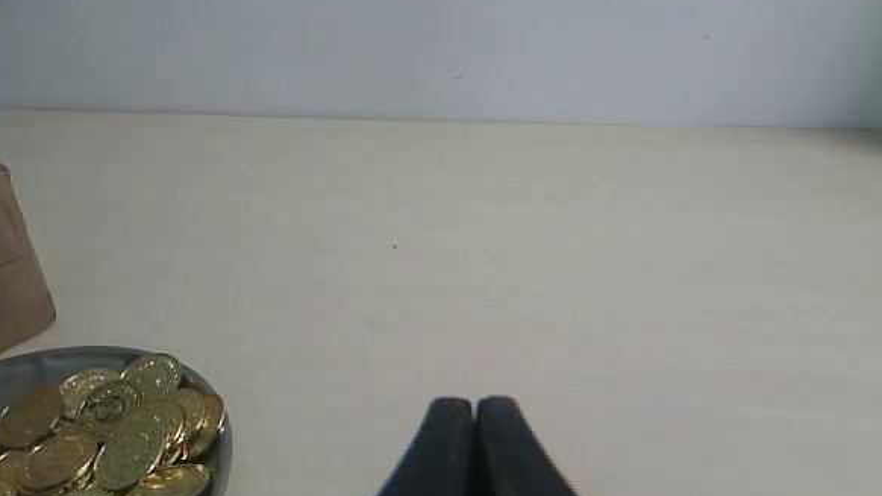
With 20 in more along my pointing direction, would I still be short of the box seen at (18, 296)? No.
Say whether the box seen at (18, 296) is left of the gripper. Yes.
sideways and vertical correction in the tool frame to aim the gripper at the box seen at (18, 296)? 9.9 in to the left, 4.1 in down.
